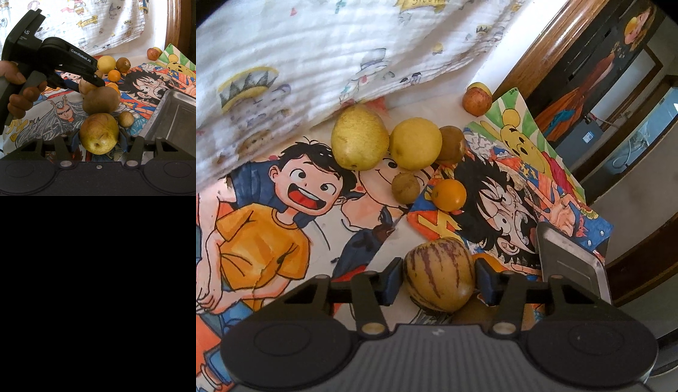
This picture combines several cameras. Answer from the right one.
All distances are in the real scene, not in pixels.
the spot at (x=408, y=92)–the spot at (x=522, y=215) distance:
0.253 m.
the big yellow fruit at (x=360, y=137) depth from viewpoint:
0.173 m.
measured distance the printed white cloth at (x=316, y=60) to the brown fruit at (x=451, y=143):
0.182 m.
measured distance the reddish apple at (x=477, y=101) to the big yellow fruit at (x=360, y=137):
0.333 m.
